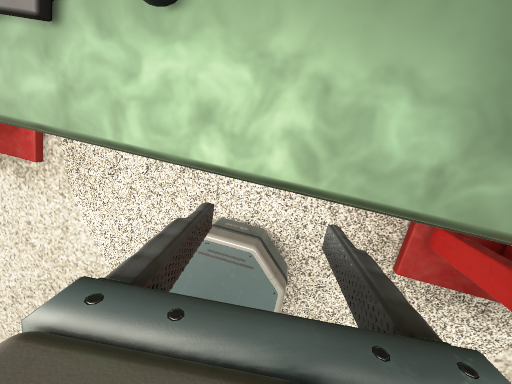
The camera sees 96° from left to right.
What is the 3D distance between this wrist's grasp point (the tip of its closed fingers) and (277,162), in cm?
7.9

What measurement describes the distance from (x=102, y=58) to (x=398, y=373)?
0.362m

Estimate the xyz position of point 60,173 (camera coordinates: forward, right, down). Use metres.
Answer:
(1.357, -1.155, -0.109)

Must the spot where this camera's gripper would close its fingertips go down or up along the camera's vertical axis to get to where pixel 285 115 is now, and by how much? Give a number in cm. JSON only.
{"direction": "up", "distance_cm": 11.1}

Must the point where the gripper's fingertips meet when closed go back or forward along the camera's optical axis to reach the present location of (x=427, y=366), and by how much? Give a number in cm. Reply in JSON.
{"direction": "back", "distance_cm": 14.3}

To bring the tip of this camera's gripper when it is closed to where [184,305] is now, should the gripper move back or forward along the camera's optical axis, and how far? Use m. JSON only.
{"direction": "back", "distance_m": 0.136}

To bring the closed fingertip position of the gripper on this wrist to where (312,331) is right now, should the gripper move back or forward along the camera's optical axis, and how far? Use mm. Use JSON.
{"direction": "back", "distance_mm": 138}

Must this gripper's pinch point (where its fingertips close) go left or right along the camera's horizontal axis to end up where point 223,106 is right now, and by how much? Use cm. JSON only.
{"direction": "left", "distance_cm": 4.7}

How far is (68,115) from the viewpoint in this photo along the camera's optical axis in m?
0.290

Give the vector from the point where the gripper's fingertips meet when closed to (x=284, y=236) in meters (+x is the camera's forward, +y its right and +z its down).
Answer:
(0.965, 0.134, 0.196)

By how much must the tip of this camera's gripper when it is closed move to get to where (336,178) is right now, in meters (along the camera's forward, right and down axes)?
(0.038, 0.074, -0.045)

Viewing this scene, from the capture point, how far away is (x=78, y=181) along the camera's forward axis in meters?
1.344

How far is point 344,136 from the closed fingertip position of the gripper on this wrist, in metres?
0.121

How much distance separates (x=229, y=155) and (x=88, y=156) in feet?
4.576

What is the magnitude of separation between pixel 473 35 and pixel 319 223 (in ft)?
3.204

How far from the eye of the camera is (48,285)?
1.547 m

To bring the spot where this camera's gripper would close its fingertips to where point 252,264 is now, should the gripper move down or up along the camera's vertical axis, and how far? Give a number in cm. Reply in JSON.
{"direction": "down", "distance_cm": 26.8}

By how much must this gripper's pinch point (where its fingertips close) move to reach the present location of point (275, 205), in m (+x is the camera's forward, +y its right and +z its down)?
(0.943, 0.086, 0.037)

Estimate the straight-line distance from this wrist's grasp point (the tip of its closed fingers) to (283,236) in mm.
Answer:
994

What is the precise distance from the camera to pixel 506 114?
20.6 cm
